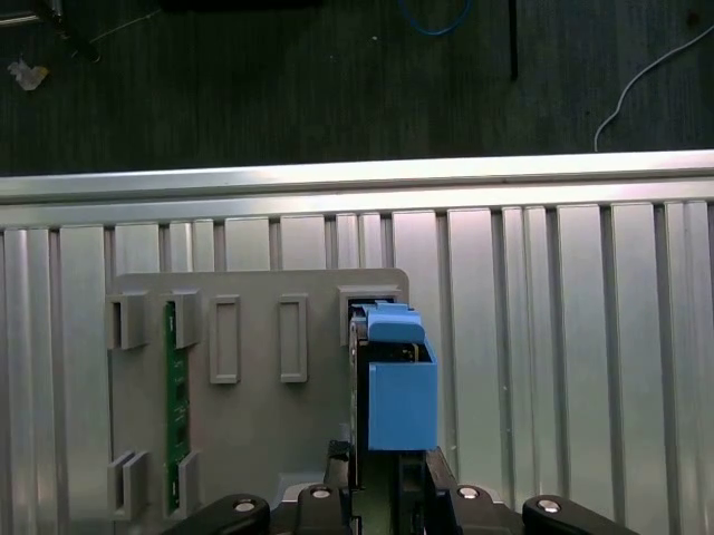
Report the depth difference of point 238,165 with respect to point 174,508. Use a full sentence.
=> Measured from the camera, point 238,165 sits behind point 174,508 by 84.5 cm.
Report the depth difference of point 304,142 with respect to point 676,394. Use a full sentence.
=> Measured from the camera, point 304,142 sits behind point 676,394 by 81.1 cm.
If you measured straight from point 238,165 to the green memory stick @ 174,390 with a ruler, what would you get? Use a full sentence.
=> The Euclidean distance from point 238,165 to the green memory stick @ 174,390 measures 93.1 cm.
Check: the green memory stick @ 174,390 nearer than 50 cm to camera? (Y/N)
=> Y
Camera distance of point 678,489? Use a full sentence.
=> From the viewpoint of this photo, point 678,489 is 31.5 cm away.
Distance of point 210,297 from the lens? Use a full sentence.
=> Point 210,297 sits 30.3 cm from the camera.
